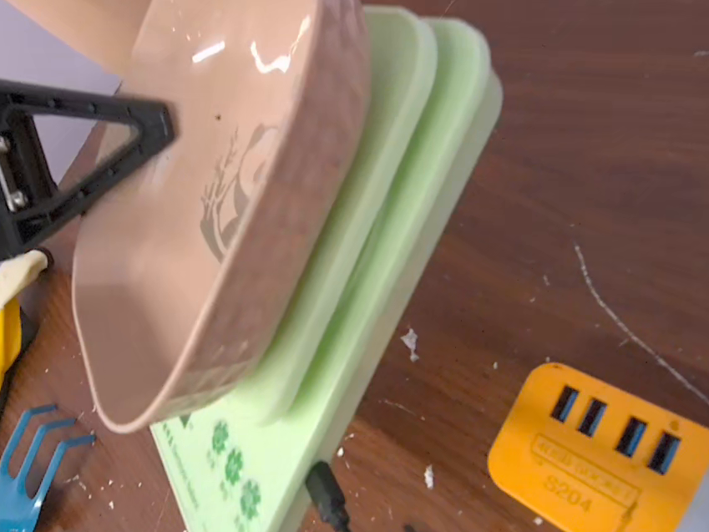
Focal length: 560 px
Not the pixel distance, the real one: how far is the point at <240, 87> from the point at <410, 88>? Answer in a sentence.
In the real scene, the point at <240, 87> and the point at <410, 88> are separated by 9.4 centimeters, point to point.
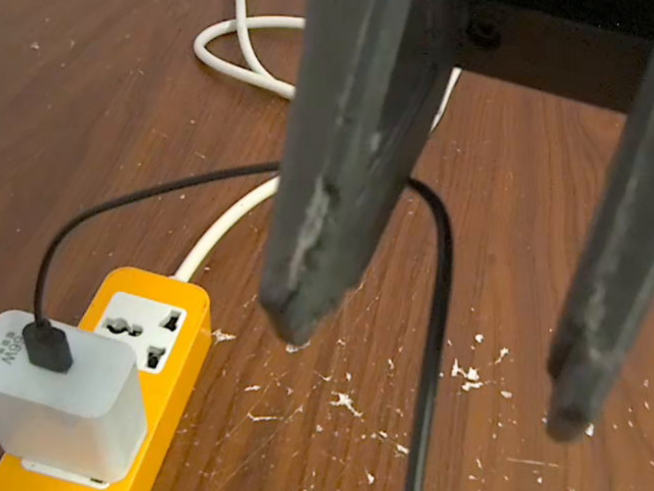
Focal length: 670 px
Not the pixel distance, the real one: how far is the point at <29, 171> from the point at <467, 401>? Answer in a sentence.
In the real scene, the point at <29, 171> and the point at <467, 401> are separated by 27.3 centimeters, point to point.
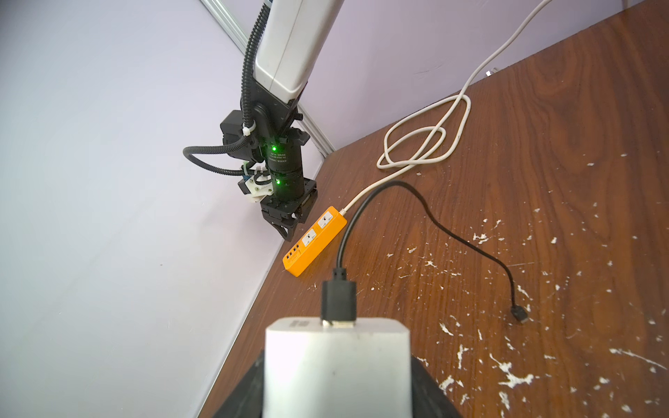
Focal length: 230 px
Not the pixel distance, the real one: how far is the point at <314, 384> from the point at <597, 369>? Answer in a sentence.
In the real scene, the point at <314, 384> and the point at <597, 369> are separated by 24.2 centimeters, point to point.
